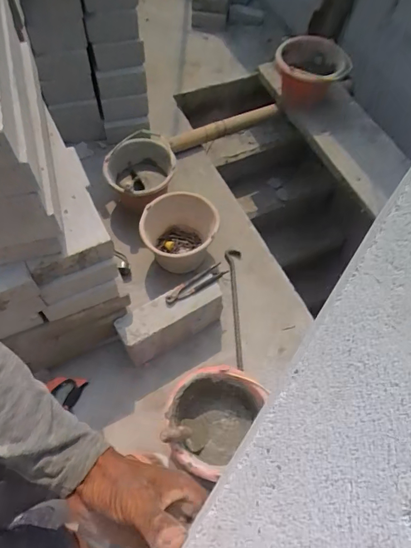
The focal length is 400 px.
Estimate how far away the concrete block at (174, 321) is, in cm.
133.1
